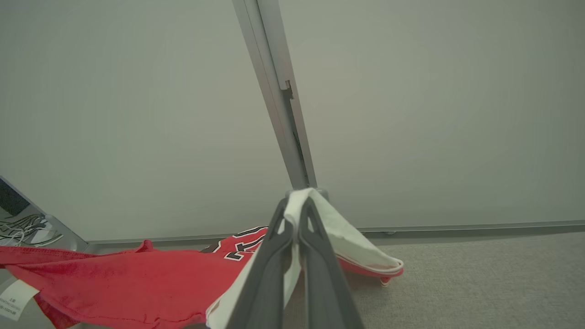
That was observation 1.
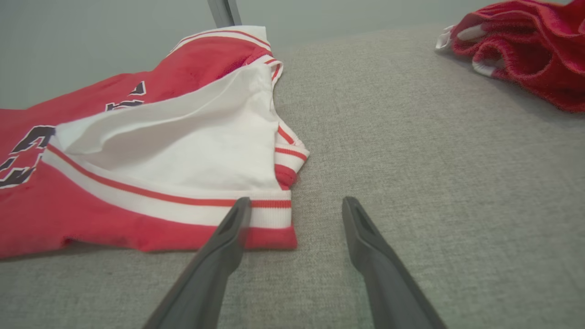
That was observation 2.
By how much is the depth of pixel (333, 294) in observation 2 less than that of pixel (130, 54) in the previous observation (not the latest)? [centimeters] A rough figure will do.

35

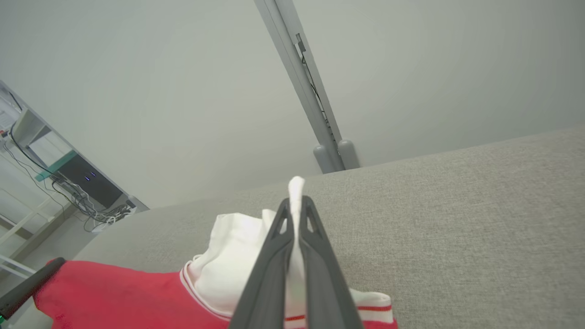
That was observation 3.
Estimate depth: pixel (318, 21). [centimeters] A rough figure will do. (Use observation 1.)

35

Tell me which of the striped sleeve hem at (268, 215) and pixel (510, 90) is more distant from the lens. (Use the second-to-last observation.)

pixel (510, 90)

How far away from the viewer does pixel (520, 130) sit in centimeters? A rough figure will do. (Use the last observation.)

44

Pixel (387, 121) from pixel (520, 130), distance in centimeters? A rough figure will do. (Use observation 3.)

26

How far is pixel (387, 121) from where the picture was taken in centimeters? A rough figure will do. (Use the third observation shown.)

51

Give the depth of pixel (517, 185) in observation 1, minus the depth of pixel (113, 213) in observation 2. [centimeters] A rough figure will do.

32

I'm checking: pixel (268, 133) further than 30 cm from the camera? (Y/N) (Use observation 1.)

Y

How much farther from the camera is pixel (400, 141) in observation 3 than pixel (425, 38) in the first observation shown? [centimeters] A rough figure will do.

20

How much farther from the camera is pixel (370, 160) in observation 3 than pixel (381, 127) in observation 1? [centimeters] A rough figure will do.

15

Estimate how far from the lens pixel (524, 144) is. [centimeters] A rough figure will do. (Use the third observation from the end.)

40

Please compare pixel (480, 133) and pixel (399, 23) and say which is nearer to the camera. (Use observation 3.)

pixel (399, 23)

